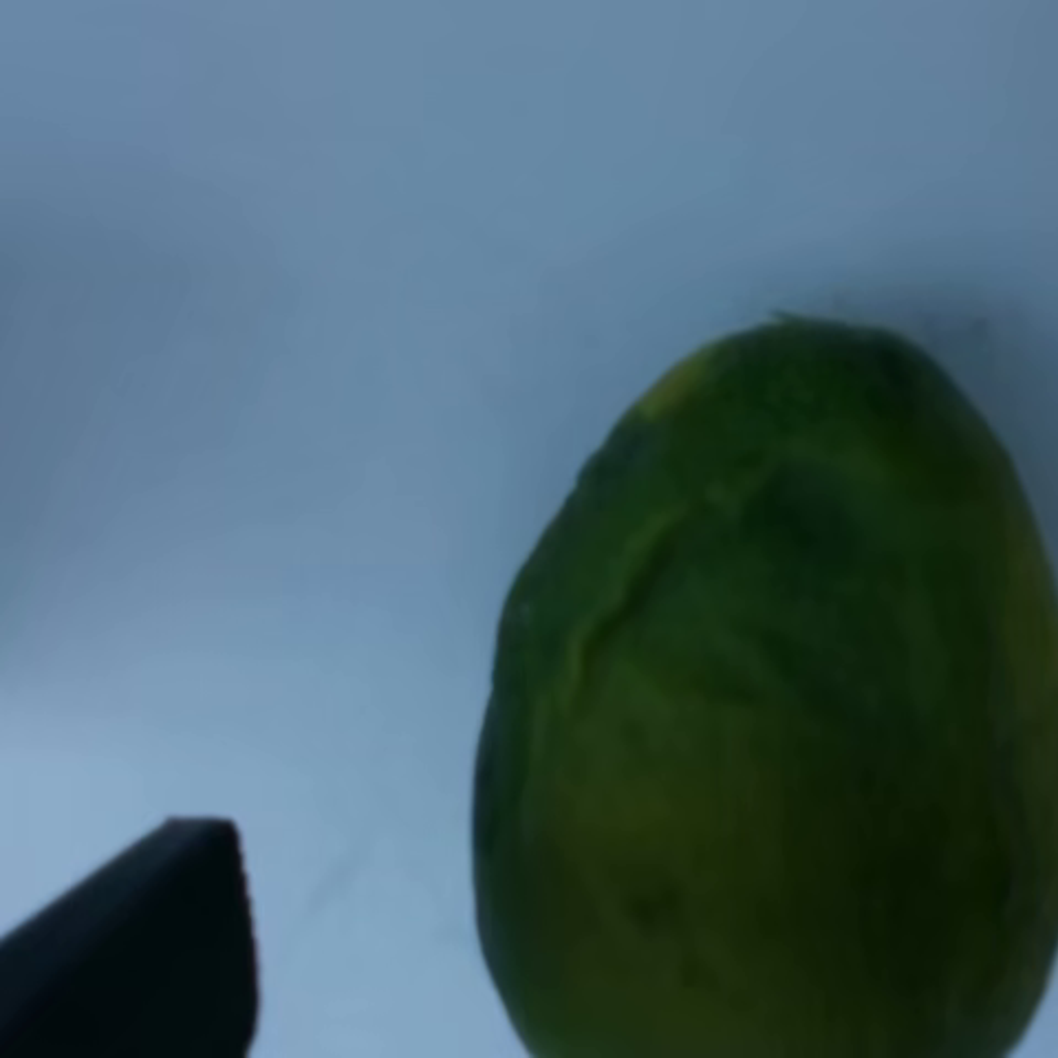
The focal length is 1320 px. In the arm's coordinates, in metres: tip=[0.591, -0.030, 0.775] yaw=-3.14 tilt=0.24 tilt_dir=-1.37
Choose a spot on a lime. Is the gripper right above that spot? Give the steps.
Lime: at (781, 708)
Going straight down, the gripper lands at: (752, 879)
Error right in the image ≈ 0.003 m
Error up in the image ≈ 0.016 m
Image right, in the arm's axes = (cos(yaw), sin(yaw)) = (cos(-3.14), sin(-3.14)) = (-1.000, -0.002)
Image up, in the arm's axes = (-sin(yaw), cos(yaw)) = (0.002, -1.000)
Move = error right * image right + error up * image up = 0.003 * (-1.000, -0.002) + 0.016 * (0.002, -1.000) = (-0.003, -0.016) m
Goal = tip + move = (0.591, -0.030) + (-0.003, -0.016) = (0.588, -0.046) m
Distance to move = sqrt((-0.003)^2 + (-0.016)^2) = 0.016 m
Lined up (within 0.02 m)? 0.016 < 0.02, so yes
